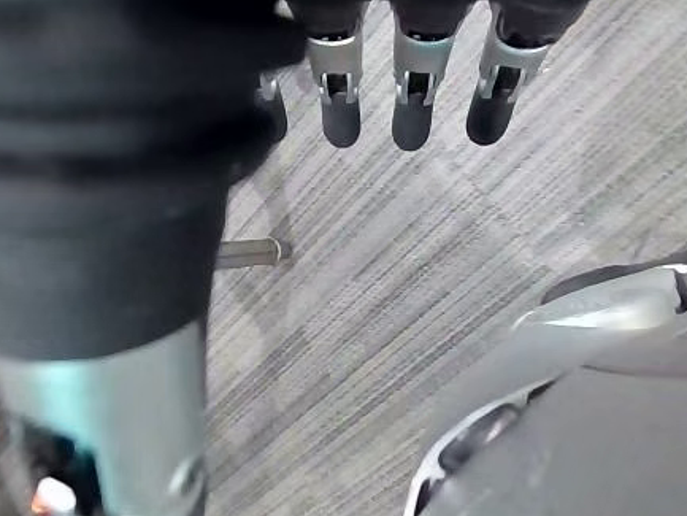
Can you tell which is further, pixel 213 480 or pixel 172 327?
pixel 213 480

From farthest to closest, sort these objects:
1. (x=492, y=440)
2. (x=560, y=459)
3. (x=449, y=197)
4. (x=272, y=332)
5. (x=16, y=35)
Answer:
(x=272, y=332)
(x=449, y=197)
(x=492, y=440)
(x=560, y=459)
(x=16, y=35)

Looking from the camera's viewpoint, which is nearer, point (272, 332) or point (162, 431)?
point (162, 431)

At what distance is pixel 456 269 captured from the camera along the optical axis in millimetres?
579

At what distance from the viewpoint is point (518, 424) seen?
0.581 feet

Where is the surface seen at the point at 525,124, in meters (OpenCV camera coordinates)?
(0.199, -0.146, 0.522)

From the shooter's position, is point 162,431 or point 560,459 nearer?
point 162,431

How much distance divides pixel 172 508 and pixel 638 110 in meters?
0.542

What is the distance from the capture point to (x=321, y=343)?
26.44 inches

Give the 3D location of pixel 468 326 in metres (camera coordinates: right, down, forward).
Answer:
(0.149, 0.080, 0.579)

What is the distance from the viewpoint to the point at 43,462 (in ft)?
0.236

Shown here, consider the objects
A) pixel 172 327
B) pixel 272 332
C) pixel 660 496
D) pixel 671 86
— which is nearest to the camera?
pixel 172 327

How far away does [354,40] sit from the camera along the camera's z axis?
0.379 ft

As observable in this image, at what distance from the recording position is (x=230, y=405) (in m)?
0.751

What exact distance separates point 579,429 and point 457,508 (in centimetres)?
4.8

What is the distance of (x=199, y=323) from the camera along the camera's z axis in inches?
2.83

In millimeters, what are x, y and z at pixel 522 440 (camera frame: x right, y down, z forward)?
(60, 61, 165)

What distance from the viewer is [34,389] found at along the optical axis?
2.61 inches

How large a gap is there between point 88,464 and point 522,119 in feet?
1.769

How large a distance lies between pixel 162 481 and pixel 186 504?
0.045 feet

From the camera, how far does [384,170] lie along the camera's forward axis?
1.984ft

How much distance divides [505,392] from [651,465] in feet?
0.302

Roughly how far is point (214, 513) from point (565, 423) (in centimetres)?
76.7
